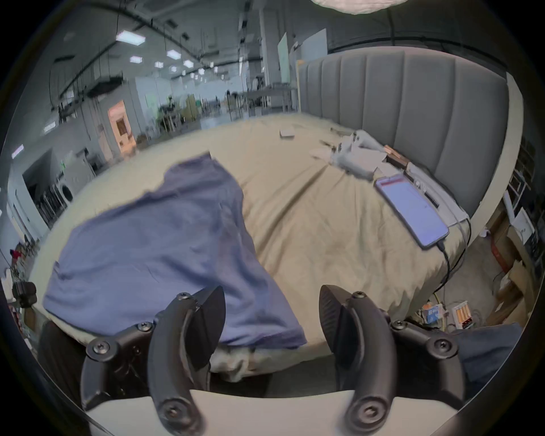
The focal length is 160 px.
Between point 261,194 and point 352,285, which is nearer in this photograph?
point 352,285

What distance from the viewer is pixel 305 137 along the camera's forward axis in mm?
486

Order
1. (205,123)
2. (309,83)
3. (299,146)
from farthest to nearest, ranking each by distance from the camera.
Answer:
1. (205,123)
2. (309,83)
3. (299,146)

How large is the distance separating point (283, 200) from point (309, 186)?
62 mm

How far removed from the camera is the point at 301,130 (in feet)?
1.818

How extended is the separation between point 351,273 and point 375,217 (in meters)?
0.107

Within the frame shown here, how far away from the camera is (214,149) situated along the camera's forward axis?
0.501m

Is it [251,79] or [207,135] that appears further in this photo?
[251,79]

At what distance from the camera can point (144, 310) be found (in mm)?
105

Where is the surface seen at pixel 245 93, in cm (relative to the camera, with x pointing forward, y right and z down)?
(234.2, -49.2, -226.9)

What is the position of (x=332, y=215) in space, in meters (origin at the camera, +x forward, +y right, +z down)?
(0.226, 0.087, -0.004)

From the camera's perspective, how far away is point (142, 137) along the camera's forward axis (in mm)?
4731

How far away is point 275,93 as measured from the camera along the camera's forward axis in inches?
99.72

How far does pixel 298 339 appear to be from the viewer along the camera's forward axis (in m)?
0.111

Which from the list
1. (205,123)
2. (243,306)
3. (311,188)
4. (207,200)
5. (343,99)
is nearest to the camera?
(243,306)

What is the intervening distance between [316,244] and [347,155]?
237 millimetres

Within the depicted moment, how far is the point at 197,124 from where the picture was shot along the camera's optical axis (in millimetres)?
4810

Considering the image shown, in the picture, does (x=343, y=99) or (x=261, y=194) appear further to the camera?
(x=343, y=99)

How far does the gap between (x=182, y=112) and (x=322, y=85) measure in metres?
7.510

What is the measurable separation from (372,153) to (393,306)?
37.3 cm

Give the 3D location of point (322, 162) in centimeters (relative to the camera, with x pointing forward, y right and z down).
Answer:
(34.7, 11.5, -12.9)

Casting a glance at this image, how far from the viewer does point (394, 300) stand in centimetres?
12.6

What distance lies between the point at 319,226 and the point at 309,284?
0.085 metres
